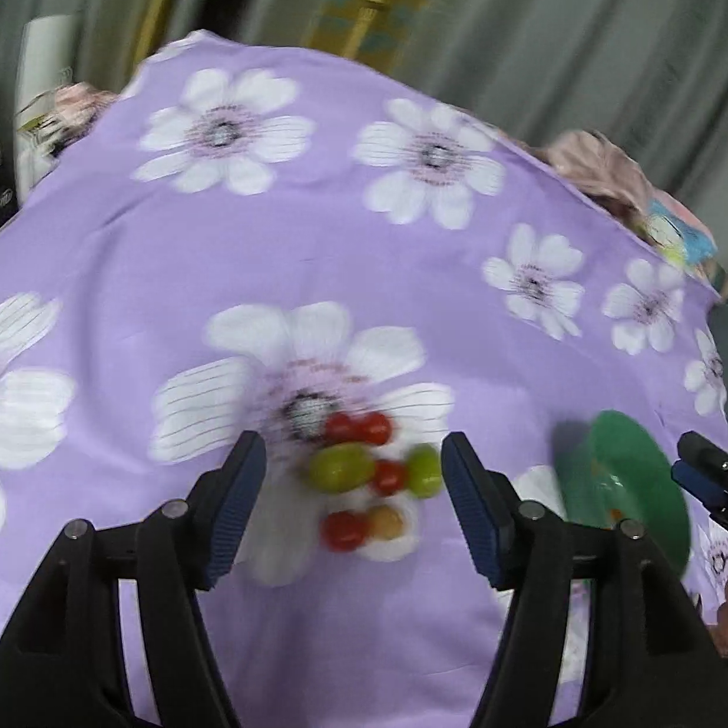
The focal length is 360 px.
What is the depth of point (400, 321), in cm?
36.2
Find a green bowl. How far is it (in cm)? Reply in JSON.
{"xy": [616, 476], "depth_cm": 33.6}
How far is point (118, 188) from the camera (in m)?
0.350
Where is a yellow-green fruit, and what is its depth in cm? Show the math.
Position in the image: (338, 468)
Opposite edges: (308, 478), (372, 458)
Size in pixels = √((372 - 308)² + (478 - 458)²) = 67 px
Real size ≈ 4.4 cm
Depth = focal length × real size / size in pixels = 360 × 4.4 / 67 = 23.6 cm
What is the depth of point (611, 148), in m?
0.503
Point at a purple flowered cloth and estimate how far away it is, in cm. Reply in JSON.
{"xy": [275, 240], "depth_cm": 39.9}
